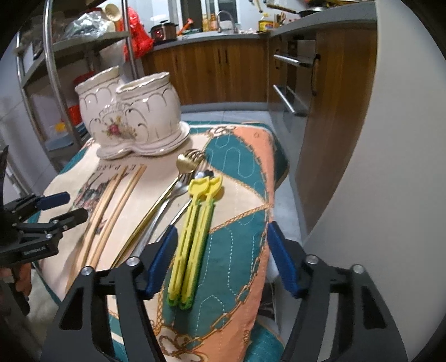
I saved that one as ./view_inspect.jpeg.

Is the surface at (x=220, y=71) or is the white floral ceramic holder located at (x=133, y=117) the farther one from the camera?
the surface at (x=220, y=71)
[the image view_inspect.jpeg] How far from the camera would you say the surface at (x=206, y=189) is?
7.2 inches
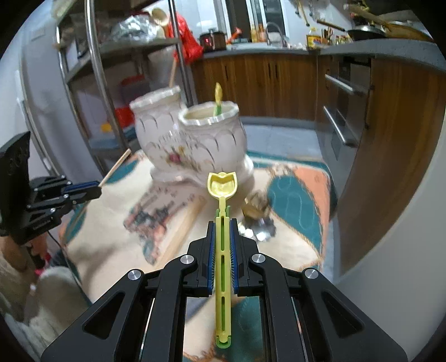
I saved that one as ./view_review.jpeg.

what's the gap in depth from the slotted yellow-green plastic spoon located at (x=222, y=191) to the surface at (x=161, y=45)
19.7 inches
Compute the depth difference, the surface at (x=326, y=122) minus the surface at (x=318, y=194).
28.6 inches
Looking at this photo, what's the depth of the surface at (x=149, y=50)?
29.0 inches
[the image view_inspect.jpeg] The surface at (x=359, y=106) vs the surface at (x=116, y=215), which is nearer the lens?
the surface at (x=116, y=215)
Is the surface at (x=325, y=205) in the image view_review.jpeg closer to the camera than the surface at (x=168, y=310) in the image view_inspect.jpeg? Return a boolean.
false
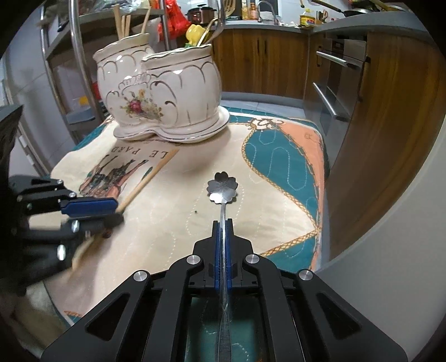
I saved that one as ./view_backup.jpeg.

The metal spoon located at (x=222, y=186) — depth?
6.0 inches
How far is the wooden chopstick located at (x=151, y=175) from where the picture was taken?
7.0 inches
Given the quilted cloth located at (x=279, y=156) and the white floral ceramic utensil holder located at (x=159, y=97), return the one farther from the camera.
the quilted cloth
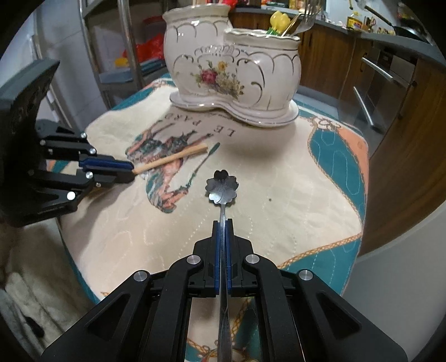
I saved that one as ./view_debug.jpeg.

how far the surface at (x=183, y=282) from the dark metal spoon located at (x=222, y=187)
3.7 inches
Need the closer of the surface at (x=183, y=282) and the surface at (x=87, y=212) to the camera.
the surface at (x=183, y=282)
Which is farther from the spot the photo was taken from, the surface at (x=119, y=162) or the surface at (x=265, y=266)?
the surface at (x=119, y=162)
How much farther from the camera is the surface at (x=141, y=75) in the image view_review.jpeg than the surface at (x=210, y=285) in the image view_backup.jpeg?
28.5 inches
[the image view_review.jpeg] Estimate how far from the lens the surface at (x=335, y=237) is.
24.2 inches
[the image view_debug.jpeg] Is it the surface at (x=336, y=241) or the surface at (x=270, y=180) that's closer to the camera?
the surface at (x=336, y=241)
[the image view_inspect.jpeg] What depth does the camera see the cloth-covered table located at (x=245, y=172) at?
8.2 inches
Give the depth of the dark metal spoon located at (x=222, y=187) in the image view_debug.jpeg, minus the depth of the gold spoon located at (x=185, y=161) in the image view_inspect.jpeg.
-2.1 inches
